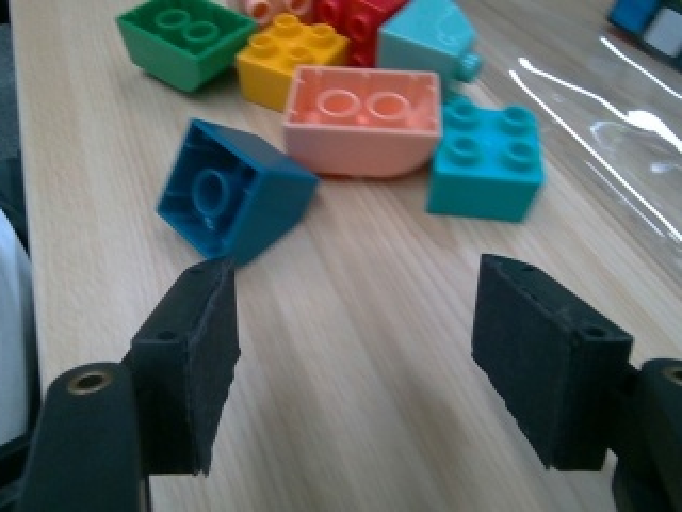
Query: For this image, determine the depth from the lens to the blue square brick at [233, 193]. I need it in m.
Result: 0.129 meters
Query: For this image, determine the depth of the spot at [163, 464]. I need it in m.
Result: 0.067 meters
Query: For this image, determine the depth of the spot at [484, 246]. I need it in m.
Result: 0.146 meters
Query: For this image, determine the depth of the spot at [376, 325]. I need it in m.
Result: 0.130 meters
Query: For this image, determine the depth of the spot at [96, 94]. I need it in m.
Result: 0.186 meters
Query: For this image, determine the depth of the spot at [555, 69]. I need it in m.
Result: 0.198 meters
